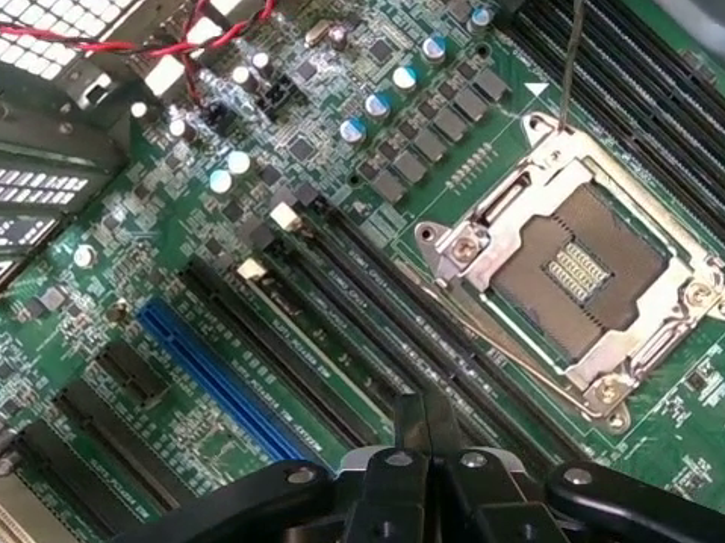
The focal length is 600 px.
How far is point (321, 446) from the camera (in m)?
0.21
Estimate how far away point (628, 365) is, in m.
0.21
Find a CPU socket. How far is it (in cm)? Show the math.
Position in the image: (586, 273)
Opposite edges: (491, 191), (661, 359)
Size in pixels = √((661 - 491)² + (359 - 191)²) = 239 px
Actual size ≈ 8.4 cm
Distance = focal length × actual size / size in pixels = 600 × 8.4 / 239 = 21.1 cm
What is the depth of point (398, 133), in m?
0.22
